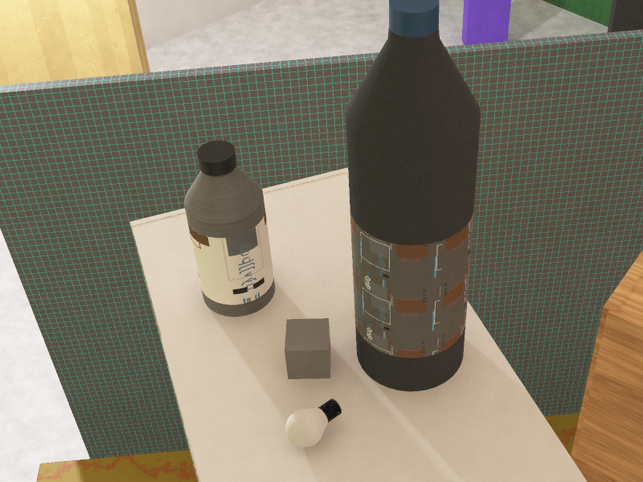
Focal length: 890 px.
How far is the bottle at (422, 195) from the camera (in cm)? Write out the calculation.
Actual span ≈ 8.4 cm
Endpoints: (350, 195), (474, 195)
Span in pixels = 474 - 350 = 124 px
Distance from the camera = focal length · actual span / span in pixels = 890 · 8.4 / 124 = 60.3 cm
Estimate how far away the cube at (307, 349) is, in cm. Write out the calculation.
Actual span ≈ 4.8 cm
Endpoints: (307, 319), (307, 378)
Span in pixels = 378 - 319 = 59 px
Distance from the camera = focal length · actual span / span in pixels = 890 · 4.8 / 59 = 72.4 cm
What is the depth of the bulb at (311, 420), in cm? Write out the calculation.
Actual span ≈ 4.6 cm
Endpoints: (290, 441), (333, 399)
Span in pixels = √((333 - 290)² + (441 - 399)²) = 60 px
Distance from the camera = focal length · actual span / span in pixels = 890 · 4.6 / 60 = 68.2 cm
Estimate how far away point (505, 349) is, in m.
1.67
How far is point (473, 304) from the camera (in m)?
1.59
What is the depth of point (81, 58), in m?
2.50
